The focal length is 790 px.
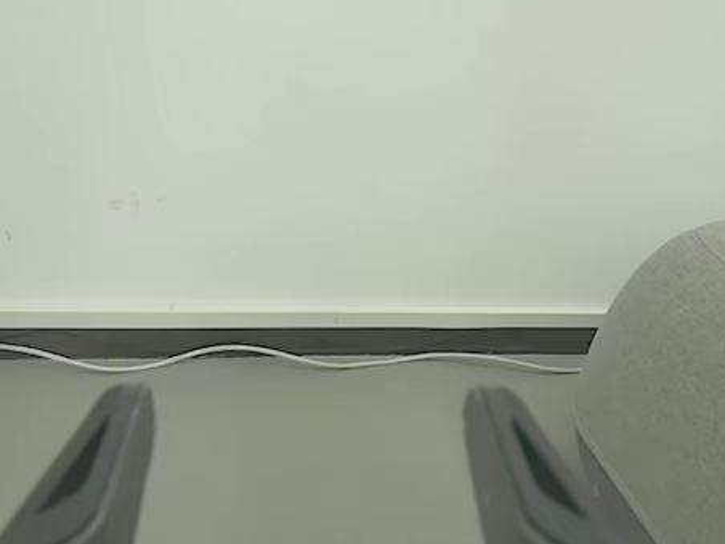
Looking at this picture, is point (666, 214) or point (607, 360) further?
point (666, 214)

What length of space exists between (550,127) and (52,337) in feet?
1.99

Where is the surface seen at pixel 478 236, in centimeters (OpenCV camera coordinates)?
(13.5, -4.0, 94.5)

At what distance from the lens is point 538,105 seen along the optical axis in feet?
2.86

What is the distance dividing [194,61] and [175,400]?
36.1cm

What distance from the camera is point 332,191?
0.87 meters

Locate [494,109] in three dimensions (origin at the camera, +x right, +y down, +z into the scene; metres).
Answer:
(0.138, -0.169, 0.865)

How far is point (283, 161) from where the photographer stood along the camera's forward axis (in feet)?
2.77

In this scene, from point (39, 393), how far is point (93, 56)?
0.37 m

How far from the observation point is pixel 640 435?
26.24 inches

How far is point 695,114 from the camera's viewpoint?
3.018 feet

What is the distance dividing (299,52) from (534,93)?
25.5 cm

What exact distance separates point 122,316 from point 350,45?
1.278 feet

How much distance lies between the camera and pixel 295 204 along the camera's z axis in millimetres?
873

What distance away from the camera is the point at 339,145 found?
0.85 metres

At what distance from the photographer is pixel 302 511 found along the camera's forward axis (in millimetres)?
750

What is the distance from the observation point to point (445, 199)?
90.9 cm

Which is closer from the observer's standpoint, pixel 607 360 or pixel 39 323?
pixel 607 360

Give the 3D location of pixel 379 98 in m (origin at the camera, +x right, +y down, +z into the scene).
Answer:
(0.016, -0.176, 0.831)

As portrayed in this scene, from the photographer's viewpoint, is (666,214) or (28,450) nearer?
(28,450)

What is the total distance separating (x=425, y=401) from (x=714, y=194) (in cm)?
42.2
